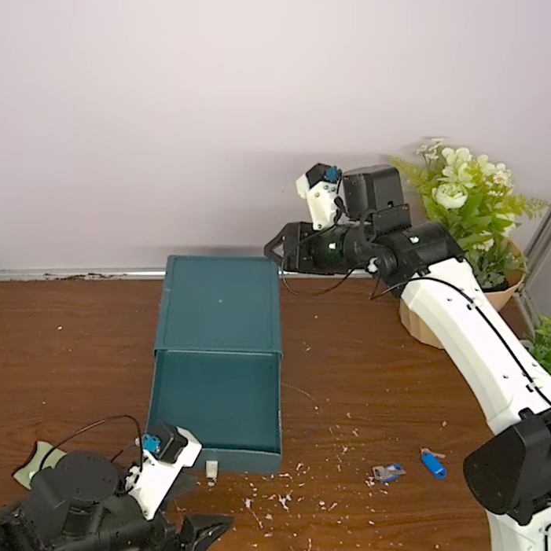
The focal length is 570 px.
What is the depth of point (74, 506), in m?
0.49
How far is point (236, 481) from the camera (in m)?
0.94
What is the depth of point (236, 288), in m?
0.91
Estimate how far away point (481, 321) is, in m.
0.57
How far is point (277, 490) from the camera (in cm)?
92.5
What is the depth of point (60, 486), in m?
0.49
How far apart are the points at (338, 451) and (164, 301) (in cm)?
39.1
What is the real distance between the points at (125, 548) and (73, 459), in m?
0.14
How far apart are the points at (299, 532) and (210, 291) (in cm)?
39.9
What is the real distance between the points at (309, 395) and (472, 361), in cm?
49.5
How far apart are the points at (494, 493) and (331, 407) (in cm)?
47.5
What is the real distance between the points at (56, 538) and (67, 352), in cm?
64.5
